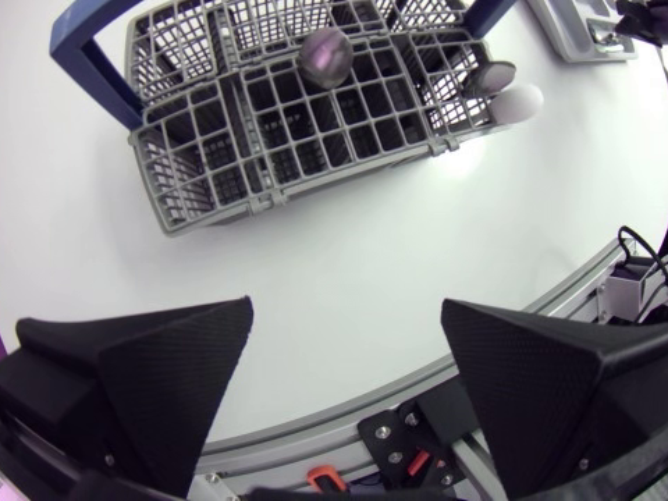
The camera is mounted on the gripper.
Prompt: Could you figure out which of the spot at <188, 377> and the spot at <528, 174> is farther away?
Response: spot at <528, 174>

Prompt: how far between the spot at <596, 299> and the spot at <131, 163>
In m, please. No need to be exact. Leave out the unit.
Response: 0.53

Prompt: Distance of the spot at <468, 298> from the lens? In m, please. No need to be exact. Leave out the unit.
Response: 0.30

Prompt: Camera-wise, the spot at <569, 176> or the spot at <237, 472>, which is closer?
Response: spot at <237, 472>

Prompt: Depth to the spot at <131, 163>, please. In m, please. No need to be exact. Leave out the unit.
Response: 0.25

Prompt: What's the z-distance of the spot at <596, 299> from the camera? In m, please. No need to be exact. Leave out the unit.
Response: 0.28

Prompt: How long would a straight line from the spot at <468, 298> to the spot at <237, 472> be? In m, please. No need to be exact. Leave out the unit.
Response: 0.30

